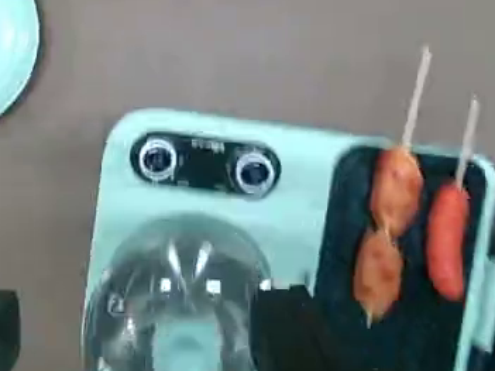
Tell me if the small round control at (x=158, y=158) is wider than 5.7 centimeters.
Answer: no
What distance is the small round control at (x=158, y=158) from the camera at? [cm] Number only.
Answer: 47.3
